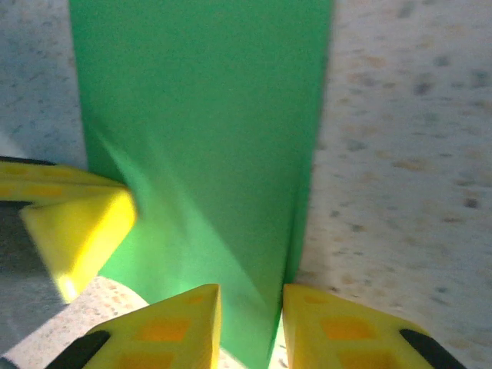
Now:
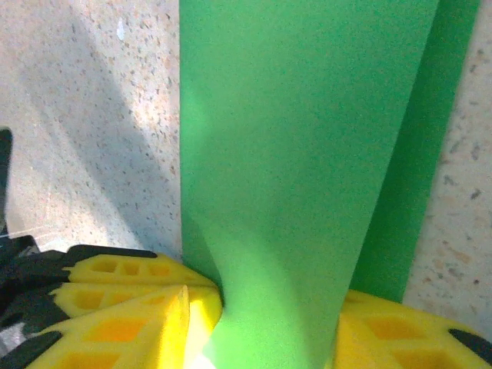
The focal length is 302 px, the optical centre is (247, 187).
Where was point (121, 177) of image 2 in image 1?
[10, 94]
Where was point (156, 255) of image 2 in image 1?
[54, 164]
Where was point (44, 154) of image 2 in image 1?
out of view
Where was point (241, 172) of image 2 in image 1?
[147, 37]
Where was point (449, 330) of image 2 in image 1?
on the gripper
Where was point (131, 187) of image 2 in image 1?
[24, 103]
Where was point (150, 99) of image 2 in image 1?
out of view
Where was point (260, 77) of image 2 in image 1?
out of view
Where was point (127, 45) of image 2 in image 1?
out of view
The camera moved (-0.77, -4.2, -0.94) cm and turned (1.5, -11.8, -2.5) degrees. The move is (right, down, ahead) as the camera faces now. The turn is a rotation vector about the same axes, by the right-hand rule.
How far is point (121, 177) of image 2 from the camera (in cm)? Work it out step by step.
Same point in image 1: (10, 94)
Lens distortion: small
Corrected for the turn = (10, 94) rotated by (-1.5, 11.8, 2.5) degrees = (102, 106)
Shift in y = 106 - 177 = -71 px
Pixels from centre = 106 - 187 = -81 px
Depth = (focal length * move down - pixels from centre * move ahead) / shift = (302 * (-4.2) - (-81) * (-0.94)) / (-71) = (-1268.4 - 76.14) / (-71) = -1344.54 / (-71) = 18.9 cm
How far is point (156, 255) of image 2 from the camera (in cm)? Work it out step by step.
Same point in image 1: (54, 164)
Lens distortion: small
Corrected for the turn = (54, 164) rotated by (-1.5, 11.8, 2.5) degrees = (133, 168)
Shift in y = 168 - 255 = -87 px
Pixels from centre = 168 - 187 = -19 px
Depth = (focal length * move down - pixels from centre * move ahead) / shift = (302 * (-4.2) - (-19) * (-0.94)) / (-87) = (-1268.4 - 17.86) / (-87) = -1286.26 / (-87) = 14.8 cm
